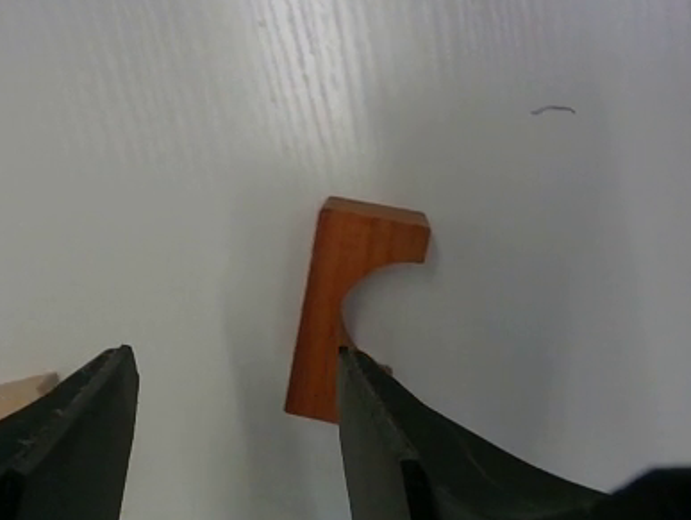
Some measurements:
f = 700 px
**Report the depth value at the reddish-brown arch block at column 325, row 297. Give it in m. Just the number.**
0.189

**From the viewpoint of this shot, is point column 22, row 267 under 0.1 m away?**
Nope.

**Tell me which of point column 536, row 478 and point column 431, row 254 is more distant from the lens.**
point column 431, row 254

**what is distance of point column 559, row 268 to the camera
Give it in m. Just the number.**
0.213

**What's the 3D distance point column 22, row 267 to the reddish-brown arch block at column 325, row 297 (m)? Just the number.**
0.107

